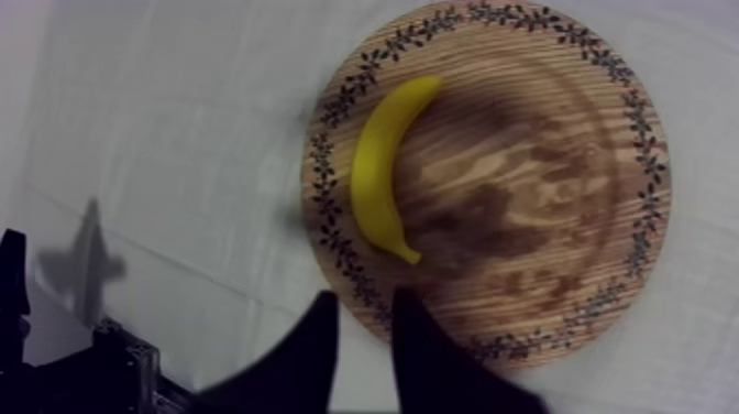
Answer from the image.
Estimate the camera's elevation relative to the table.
The camera is at 347 millimeters.
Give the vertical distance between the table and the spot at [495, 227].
Its height is 0 millimeters.
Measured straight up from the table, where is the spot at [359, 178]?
Its height is 34 millimeters.
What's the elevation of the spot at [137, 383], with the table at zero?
It's 37 millimeters up.
